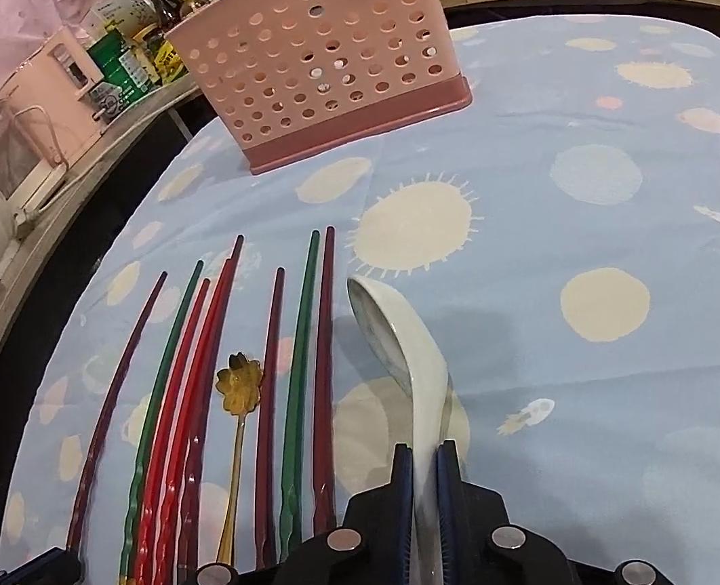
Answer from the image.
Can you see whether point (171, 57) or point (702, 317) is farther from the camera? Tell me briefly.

Point (171, 57) lies farther out.

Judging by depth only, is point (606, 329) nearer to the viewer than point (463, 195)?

Yes.

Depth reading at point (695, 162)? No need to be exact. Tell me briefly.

0.16 m from the camera.

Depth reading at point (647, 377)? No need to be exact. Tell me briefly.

Point (647, 377) sits about 0.11 m away.

